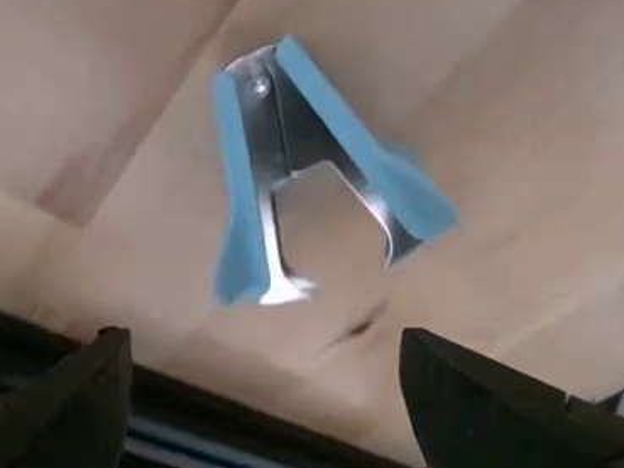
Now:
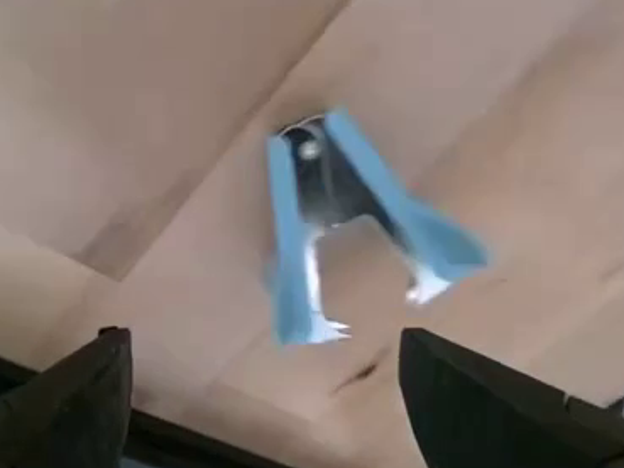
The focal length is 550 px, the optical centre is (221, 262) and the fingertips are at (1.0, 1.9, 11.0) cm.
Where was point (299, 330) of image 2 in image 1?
[254, 289]
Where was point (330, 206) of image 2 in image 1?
[288, 150]
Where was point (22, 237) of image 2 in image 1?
out of view
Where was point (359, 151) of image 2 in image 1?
[316, 90]
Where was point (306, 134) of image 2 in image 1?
[255, 69]
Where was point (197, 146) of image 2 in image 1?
[142, 82]
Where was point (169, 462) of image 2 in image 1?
[155, 412]
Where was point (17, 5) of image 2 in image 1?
out of view
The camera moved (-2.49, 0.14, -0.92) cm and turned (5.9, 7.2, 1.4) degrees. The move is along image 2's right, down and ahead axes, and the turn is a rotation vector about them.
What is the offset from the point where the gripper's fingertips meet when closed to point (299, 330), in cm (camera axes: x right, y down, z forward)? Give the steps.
In image 1: (254, 289)
Lens distortion: small
With the camera's turn undone = (254, 289) rotated by (-5.9, -7.2, -1.4) degrees = (186, 346)
Parallax in x = 186 − 299 = -113 px
Pixels from centre = 186 − 221 = -35 px
Depth = (focal length × move right − pixels from centre × move ahead) / parallax = (550 × (-2.49) − (-35) × (-0.92)) / (-113) = (-1369.5 − 32.2) / (-113) = -1401.7 / (-113) = 12.4 cm
Right of the camera = (x − centre x) × depth / focal length = (299 − 221) × 12.4 / 550 = 1.8 cm
Down from the camera = (y − centre y) × depth / focal length = (330 − 262) × 12.4 / 550 = 1.5 cm
From the fingertips = (right, down, depth) − fingertips = (1.8, 1.5, 12.4) − (1.0, 1.9, 11.0) = (0.8, -0.4, 1.4) cm
Between the fingers? maybe
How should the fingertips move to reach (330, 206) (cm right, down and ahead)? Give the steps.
In image 1: (288, 150)
Lens distortion: small
With the camera's turn undone = (288, 150) rotated by (-5.9, -7.2, -1.4) degrees = (216, 208)
Parallax in x = 216 − 330 = -114 px
Pixels from centre = 216 − 221 = -5 px
Depth = (focal length × move right − pixels from centre × move ahead) / parallax = (550 × (-2.49) − (-5) × (-0.92)) / (-114) = (-1369.5 − 4.6) / (-114) = -1374.1 / (-114) = 12.1 cm
Right of the camera = (x − centre x) × depth / focal length = (330 − 221) × 12.1 / 550 = 2.4 cm
Down from the camera = (y − centre y) × depth / focal length = (206 − 262) × 12.1 / 550 = -1.2 cm
From the fingertips = (right, down, depth) − fingertips = (2.4, -1.2, 12.1) − (1.0, 1.9, 11.0) = (1.4, -3.1, 1.1) cm
Between the fingers? no
